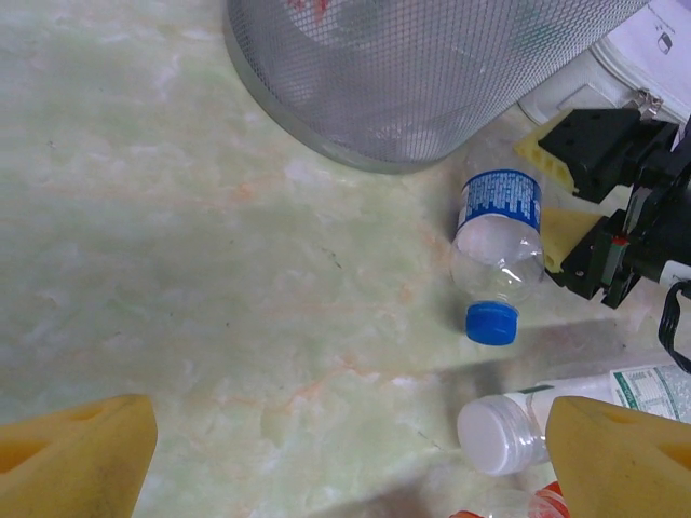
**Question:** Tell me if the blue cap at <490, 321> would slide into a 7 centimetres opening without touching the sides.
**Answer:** yes

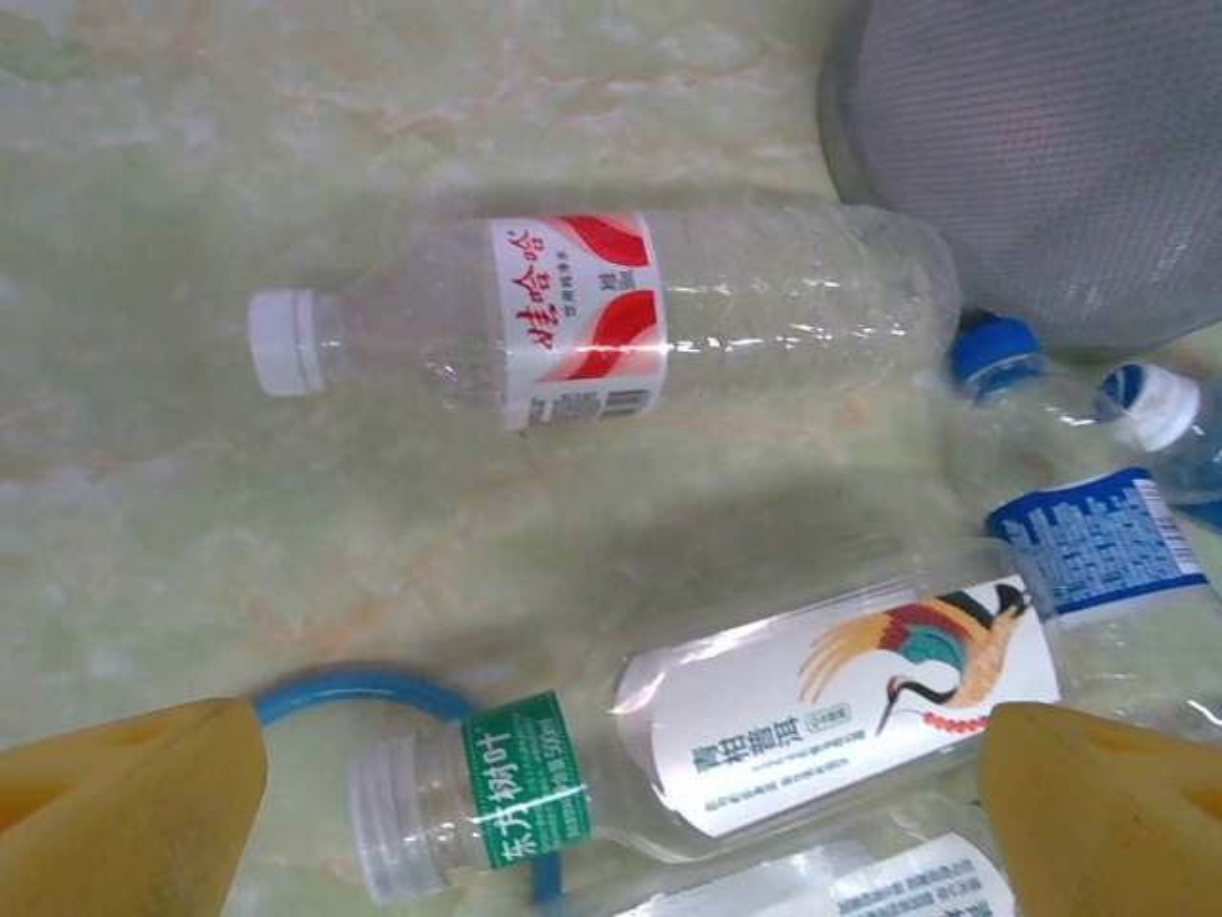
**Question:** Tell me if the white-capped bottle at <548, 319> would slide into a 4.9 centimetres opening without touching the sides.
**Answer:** no

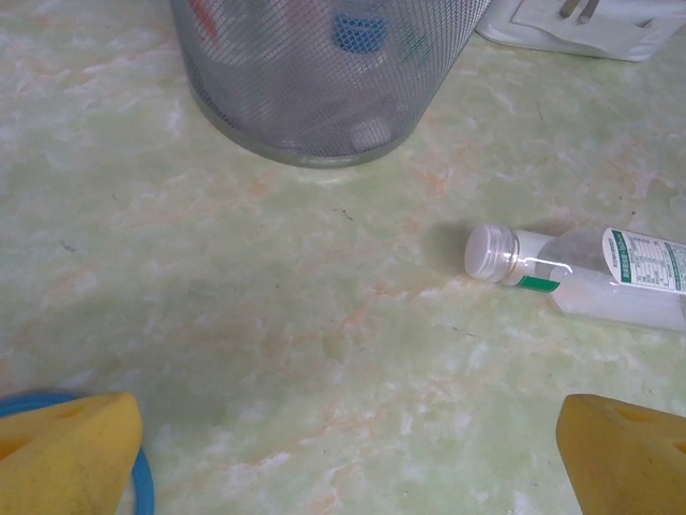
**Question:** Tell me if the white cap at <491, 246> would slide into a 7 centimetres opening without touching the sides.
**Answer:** yes

